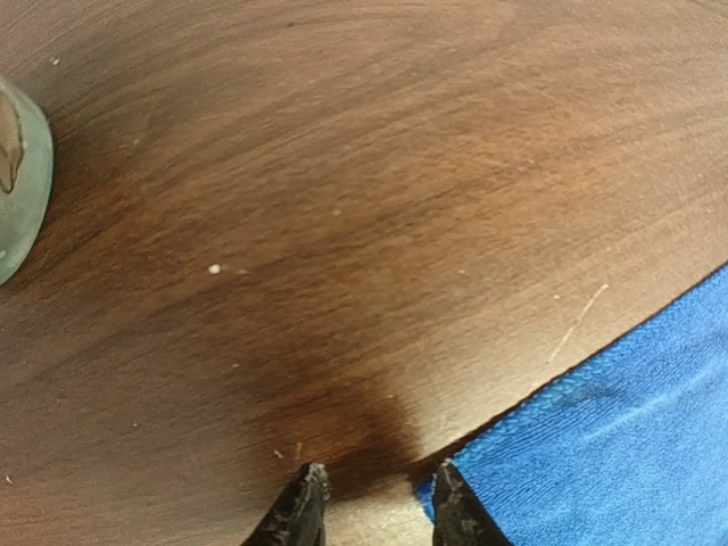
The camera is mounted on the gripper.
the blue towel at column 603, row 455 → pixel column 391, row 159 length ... 12.6 centimetres
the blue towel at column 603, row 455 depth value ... 11.3 centimetres
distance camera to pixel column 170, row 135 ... 9.9 centimetres
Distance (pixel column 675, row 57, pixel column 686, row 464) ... 18.7 centimetres
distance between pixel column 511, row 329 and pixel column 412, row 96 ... 7.7 centimetres
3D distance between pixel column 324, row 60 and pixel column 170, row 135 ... 5.3 centimetres
